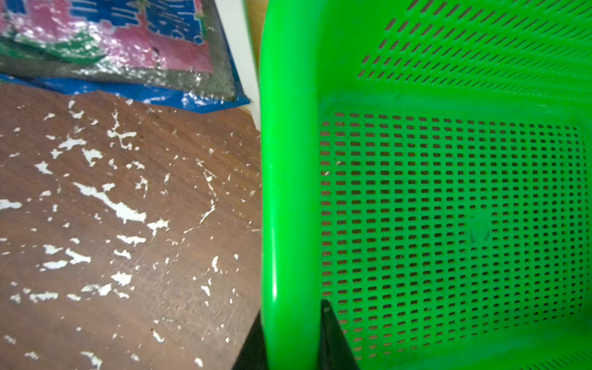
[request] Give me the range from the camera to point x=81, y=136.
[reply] I'd estimate 20.5 cm.
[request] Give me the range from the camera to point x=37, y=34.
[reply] I'd estimate 10.1 cm.
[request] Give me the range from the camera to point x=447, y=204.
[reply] I'd estimate 19.3 cm.
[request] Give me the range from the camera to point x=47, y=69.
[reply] I'd estimate 11.1 cm.
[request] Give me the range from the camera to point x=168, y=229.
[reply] I'd estimate 20.7 cm.
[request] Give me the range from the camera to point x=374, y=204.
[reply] I'd estimate 17.7 cm.
